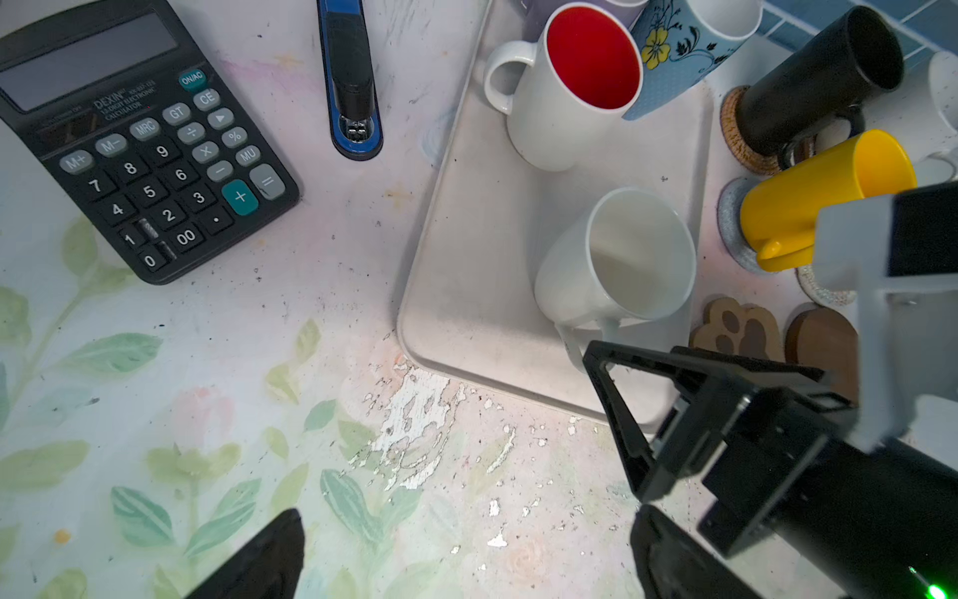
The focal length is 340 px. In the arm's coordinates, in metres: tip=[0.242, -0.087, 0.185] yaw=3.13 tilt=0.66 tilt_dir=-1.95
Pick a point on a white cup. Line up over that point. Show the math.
White cup: pixel (577, 115)
Where the gripper would land: (400, 431)
Gap right in the image ≈ 0.117 m
Gap up in the image ≈ 0.219 m
Image right, in the arm's axes = (cos(yaw), sin(yaw)) = (cos(3.13), sin(3.13)) = (-1.000, 0.012)
Image up, in the arm's axes = (-sin(yaw), cos(yaw)) = (-0.012, -1.000)
Move = gap right * image right + gap up * image up = 0.117 * (-1.000, 0.012) + 0.219 * (-0.012, -1.000) = (-0.120, -0.218) m
New position = tip + move = (0.242, -0.087) + (-0.120, -0.218) = (0.122, -0.305) m
Length of the move = sqrt((-0.120)^2 + (-0.218)^2) = 0.249 m
Lined up already (within 0.02 m)? 0.249 >= 0.02, so no
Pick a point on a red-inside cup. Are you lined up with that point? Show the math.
Red-inside cup: pixel (590, 46)
Where the gripper would land: (400, 431)
Gap right in the image ≈ 0.142 m
Gap up in the image ≈ 0.293 m
Image right, in the arm's axes = (cos(yaw), sin(yaw)) = (cos(3.13), sin(3.13)) = (-1.000, 0.012)
Image up, in the arm's axes = (-sin(yaw), cos(yaw)) = (-0.012, -1.000)
Move = gap right * image right + gap up * image up = 0.142 * (-1.000, 0.012) + 0.293 * (-0.012, -1.000) = (-0.146, -0.291) m
New position = tip + move = (0.242, -0.087) + (-0.146, -0.291) = (0.096, -0.378) m
Length of the move = sqrt((-0.146)^2 + (-0.291)^2) = 0.326 m
Lined up (within 0.02 m)? 0.326 >= 0.02, so no
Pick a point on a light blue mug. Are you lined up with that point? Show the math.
Light blue mug: pixel (686, 34)
Where the gripper would land: (400, 431)
Gap right in the image ≈ 0.202 m
Gap up in the image ≈ 0.284 m
Image right, in the arm's axes = (cos(yaw), sin(yaw)) = (cos(3.13), sin(3.13)) = (-1.000, 0.012)
Image up, in the arm's axes = (-sin(yaw), cos(yaw)) = (-0.012, -1.000)
Move = gap right * image right + gap up * image up = 0.202 * (-1.000, 0.012) + 0.284 * (-0.012, -1.000) = (-0.205, -0.282) m
New position = tip + move = (0.242, -0.087) + (-0.205, -0.282) = (0.037, -0.369) m
Length of the move = sqrt((-0.205)^2 + (-0.282)^2) = 0.349 m
Lined up (within 0.02 m)? 0.349 >= 0.02, so no
